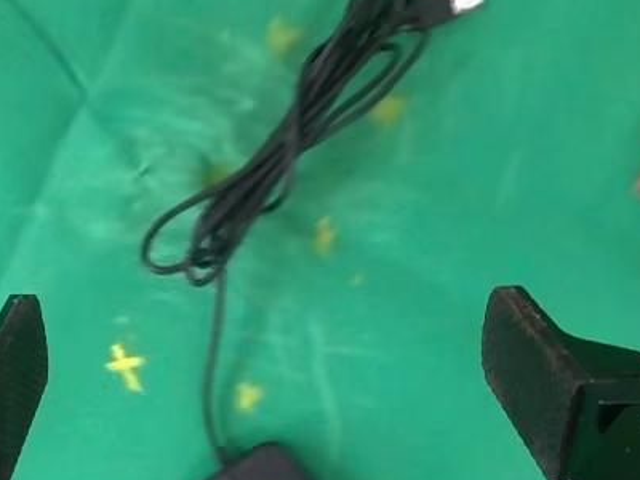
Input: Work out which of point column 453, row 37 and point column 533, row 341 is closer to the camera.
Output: Point column 533, row 341
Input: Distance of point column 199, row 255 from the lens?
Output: 27.3cm
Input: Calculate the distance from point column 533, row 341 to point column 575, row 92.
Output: 23.3cm
